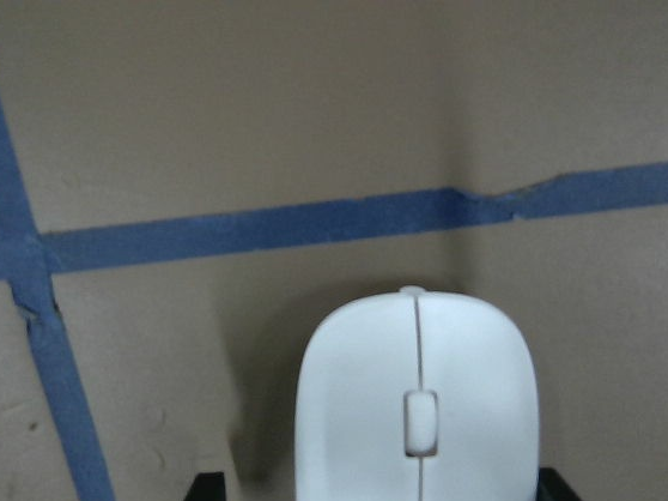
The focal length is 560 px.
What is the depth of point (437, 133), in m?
0.13
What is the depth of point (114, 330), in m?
0.14
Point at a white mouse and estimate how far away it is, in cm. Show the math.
Pixel: (418, 418)
Endpoints: (296, 431), (538, 431)
Span in pixels = 538 − 296 = 242 px
Physical span ≈ 5.6 cm
Depth = focal length × physical span / span in pixels = 560 × 5.6 / 242 = 13.0 cm
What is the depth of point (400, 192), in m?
0.13
